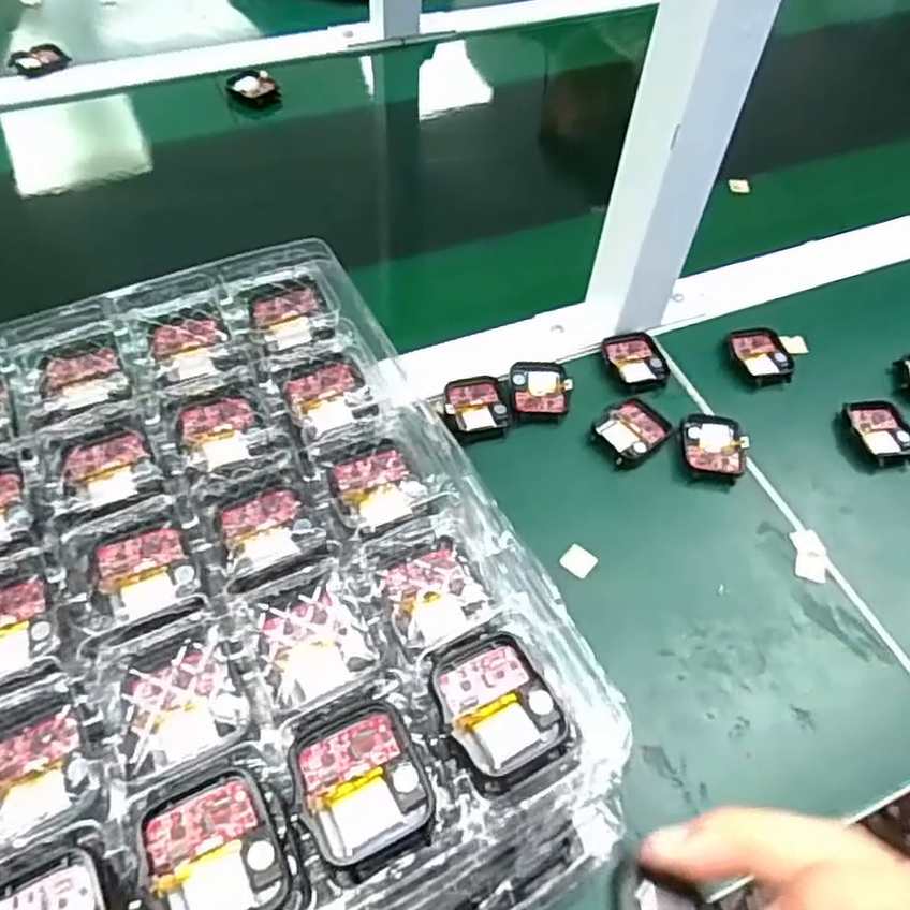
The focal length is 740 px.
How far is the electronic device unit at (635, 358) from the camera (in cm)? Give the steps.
Endpoints: (603, 362), (666, 362)
Physical span ~ 4.2 cm
Apparent span = 666 - 603 = 63 px
Distance = focal length * physical span / apparent span = 740 * 4.2 / 63 = 49.3 cm
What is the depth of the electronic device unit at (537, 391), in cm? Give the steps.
Endpoints: (508, 385), (573, 385)
Physical span ~ 4.1 cm
Apparent span = 573 - 508 = 65 px
Distance = focal length * physical span / apparent span = 740 * 4.1 / 65 = 46.7 cm
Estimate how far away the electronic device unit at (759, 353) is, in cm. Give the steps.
Endpoints: (729, 358), (793, 358)
Physical span ~ 4.3 cm
Apparent span = 793 - 729 = 64 px
Distance = focal length * physical span / apparent span = 740 * 4.3 / 64 = 49.7 cm
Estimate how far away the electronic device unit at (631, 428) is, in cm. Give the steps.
Endpoints: (664, 417), (615, 465)
Physical span ~ 4.3 cm
Apparent span = sqrt((664 - 615)**2 + (465 - 417)**2) = 69 px
Distance = focal length * physical span / apparent span = 740 * 4.3 / 69 = 46.1 cm
